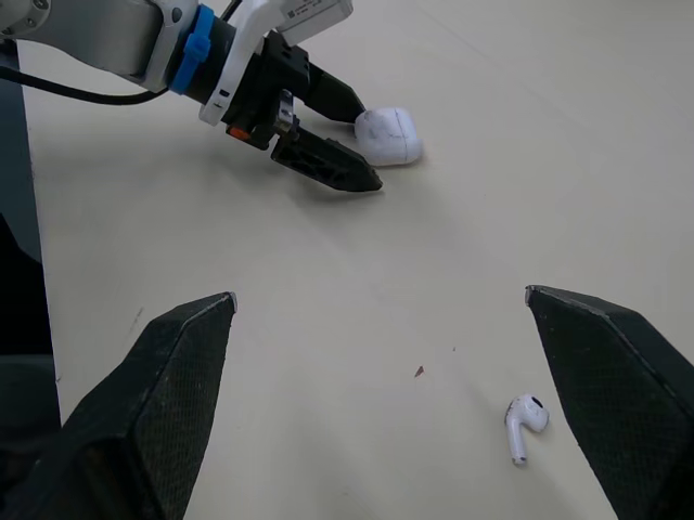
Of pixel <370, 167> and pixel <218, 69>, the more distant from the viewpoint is pixel <370, 167>.
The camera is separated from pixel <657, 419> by 6.1 cm.
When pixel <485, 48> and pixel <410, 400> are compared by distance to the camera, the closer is pixel <410, 400>.
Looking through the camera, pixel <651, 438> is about 6.3 cm away.
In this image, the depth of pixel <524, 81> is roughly 37.2 cm.
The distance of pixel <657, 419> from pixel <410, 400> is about 14.9 cm.
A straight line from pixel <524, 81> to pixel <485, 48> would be 6.0 cm long.
